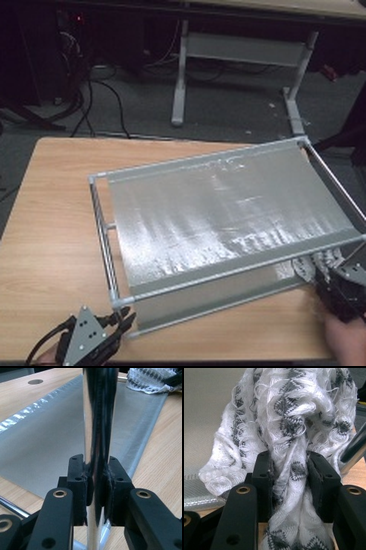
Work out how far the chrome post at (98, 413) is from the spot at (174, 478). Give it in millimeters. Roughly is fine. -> approx. 197 millimetres
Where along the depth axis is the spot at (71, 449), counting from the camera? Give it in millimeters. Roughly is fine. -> approx. 267 millimetres
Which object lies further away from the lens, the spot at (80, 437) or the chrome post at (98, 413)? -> the spot at (80, 437)
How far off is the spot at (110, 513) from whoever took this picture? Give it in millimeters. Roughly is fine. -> approx. 81 millimetres
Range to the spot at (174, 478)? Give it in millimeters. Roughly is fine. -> approx. 228 millimetres
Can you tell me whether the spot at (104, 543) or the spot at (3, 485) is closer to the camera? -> the spot at (104, 543)
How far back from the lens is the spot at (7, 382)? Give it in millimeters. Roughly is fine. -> approx. 521 millimetres
